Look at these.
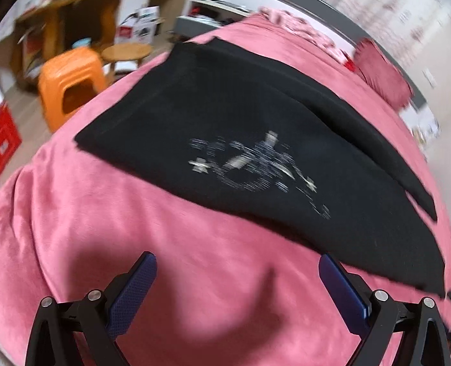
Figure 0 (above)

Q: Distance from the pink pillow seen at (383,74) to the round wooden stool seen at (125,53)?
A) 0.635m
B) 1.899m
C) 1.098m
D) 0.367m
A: B
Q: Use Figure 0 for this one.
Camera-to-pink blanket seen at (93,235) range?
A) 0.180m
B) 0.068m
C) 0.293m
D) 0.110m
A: D
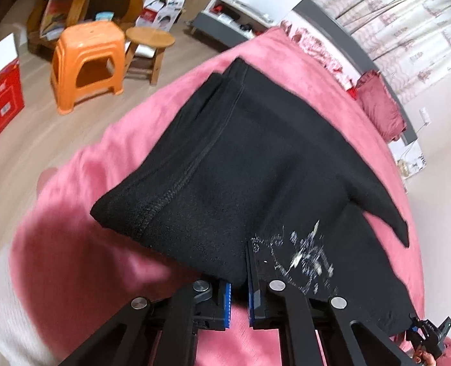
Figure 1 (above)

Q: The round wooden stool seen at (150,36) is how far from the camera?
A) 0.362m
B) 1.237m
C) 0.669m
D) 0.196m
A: C
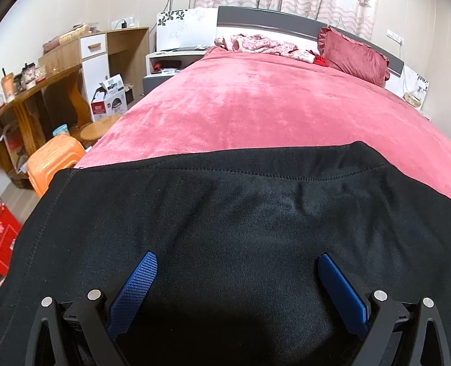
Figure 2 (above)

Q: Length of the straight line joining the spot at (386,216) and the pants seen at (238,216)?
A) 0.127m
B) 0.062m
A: A
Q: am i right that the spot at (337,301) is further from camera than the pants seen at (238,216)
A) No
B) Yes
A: A
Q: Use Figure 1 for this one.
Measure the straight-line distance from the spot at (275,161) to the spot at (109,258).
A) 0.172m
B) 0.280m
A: A
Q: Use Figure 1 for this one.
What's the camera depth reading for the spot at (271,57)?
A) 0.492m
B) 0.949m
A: A
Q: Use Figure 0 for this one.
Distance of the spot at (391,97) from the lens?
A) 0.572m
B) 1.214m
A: B
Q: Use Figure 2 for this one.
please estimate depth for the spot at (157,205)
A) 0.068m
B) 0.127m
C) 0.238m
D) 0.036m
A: B
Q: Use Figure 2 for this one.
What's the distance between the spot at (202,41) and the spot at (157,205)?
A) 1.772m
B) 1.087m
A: A
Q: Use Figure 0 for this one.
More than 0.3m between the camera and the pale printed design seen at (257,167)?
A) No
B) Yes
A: A
